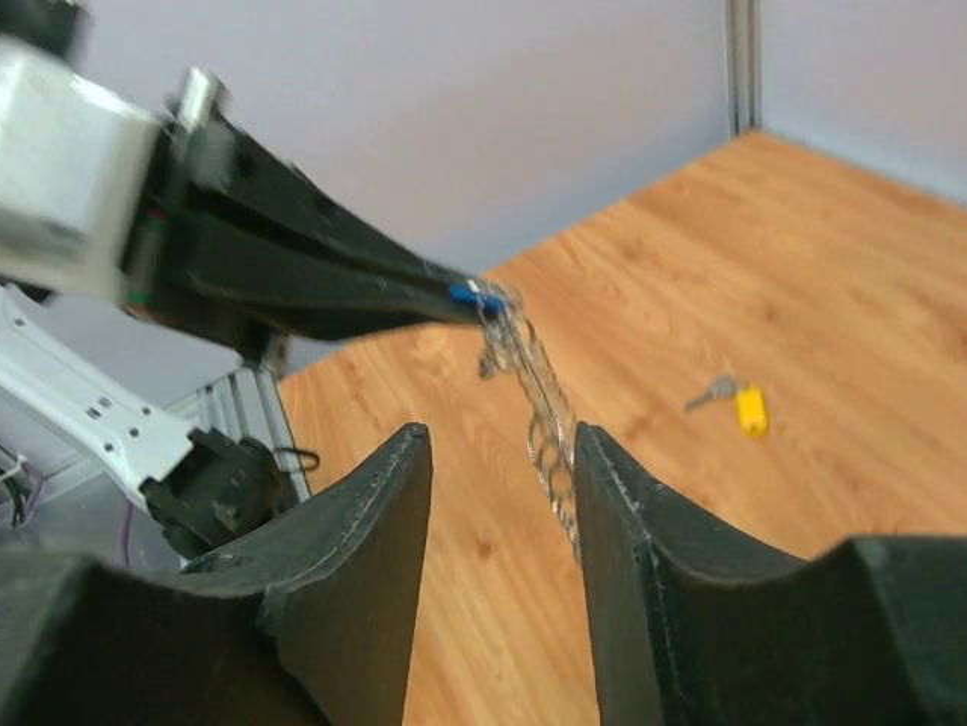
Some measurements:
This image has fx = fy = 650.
Is the yellow-headed key at (x=750, y=409) beyond where the jaws end up after a 40cm advance along their pointing direction?
A) Yes
B) No
Answer:
B) No
Relative to where the hand is now, is the yellow-headed key at (x=750, y=409) left or right?
A) right
B) left
Answer:
A) right
